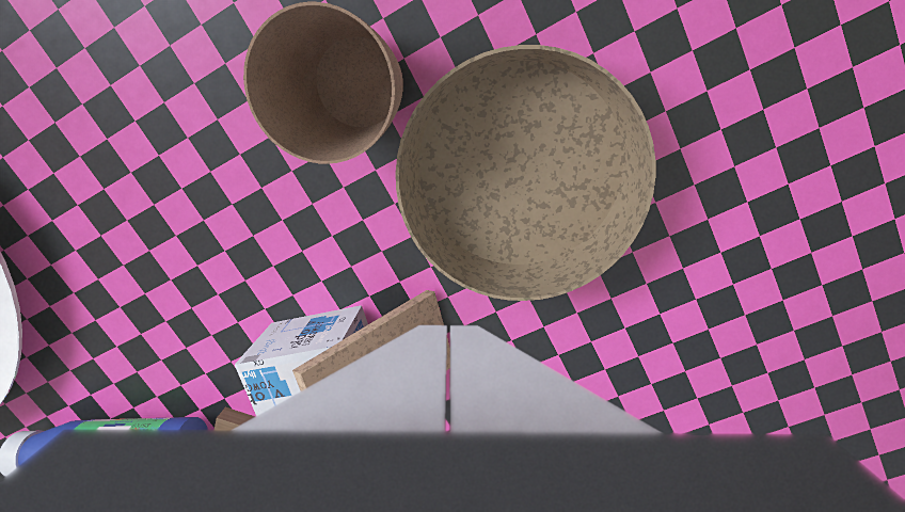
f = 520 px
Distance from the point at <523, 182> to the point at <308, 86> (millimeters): 124 millimetres
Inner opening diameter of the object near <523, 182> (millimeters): 120 millimetres
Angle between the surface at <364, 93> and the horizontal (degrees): 0 deg
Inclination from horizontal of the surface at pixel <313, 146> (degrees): 85 deg
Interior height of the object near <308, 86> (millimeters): 65 millimetres
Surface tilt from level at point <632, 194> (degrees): 82 deg
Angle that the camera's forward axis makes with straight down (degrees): 20 deg
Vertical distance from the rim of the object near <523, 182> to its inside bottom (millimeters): 37 millimetres
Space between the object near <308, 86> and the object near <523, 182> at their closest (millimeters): 6 millimetres
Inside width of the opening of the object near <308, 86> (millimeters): 61 millimetres
